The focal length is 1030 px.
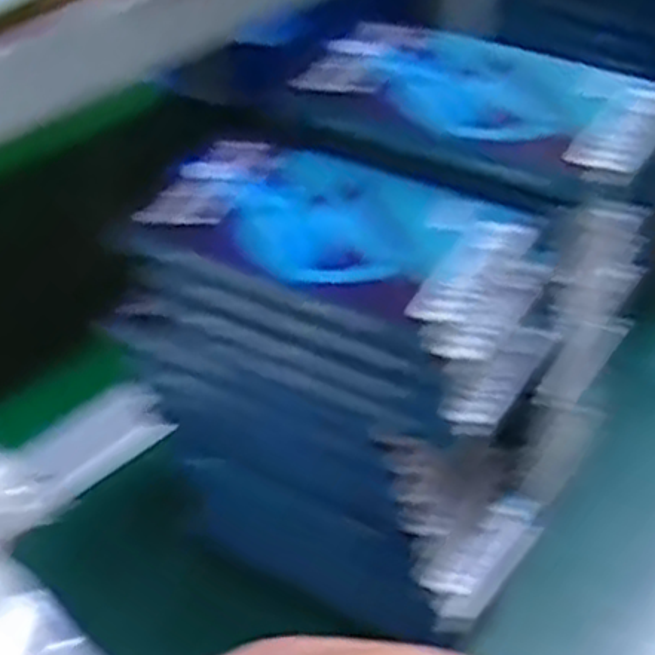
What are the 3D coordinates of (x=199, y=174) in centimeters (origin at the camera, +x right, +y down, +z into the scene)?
(-5.1, -5.9, 41.3)

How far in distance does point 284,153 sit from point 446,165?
6.6cm

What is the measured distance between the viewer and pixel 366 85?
16.97 inches

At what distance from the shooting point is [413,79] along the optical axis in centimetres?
43.1

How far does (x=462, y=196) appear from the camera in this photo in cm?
40.6

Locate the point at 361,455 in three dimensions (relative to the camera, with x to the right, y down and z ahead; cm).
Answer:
(1.3, 5.1, 40.5)

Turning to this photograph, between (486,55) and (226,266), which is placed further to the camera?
(486,55)

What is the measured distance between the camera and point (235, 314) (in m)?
0.40

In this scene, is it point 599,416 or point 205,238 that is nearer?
point 205,238

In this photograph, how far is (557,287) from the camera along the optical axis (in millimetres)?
423

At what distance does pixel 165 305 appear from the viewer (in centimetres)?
41.1

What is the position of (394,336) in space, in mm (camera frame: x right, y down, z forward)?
(22, 4, 363)

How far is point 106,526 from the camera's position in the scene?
54.8 cm

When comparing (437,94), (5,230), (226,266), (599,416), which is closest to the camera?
(226,266)

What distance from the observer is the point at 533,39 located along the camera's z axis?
637 millimetres

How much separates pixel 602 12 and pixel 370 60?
0.20 metres

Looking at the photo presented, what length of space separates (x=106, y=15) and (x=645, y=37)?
0.28m

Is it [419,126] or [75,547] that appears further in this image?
[75,547]

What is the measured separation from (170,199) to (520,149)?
0.13 m

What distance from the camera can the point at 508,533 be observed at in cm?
45.9

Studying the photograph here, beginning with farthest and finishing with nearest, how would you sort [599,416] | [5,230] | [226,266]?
[5,230] → [599,416] → [226,266]

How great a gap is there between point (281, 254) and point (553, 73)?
13.9 cm

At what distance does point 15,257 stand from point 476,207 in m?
0.38
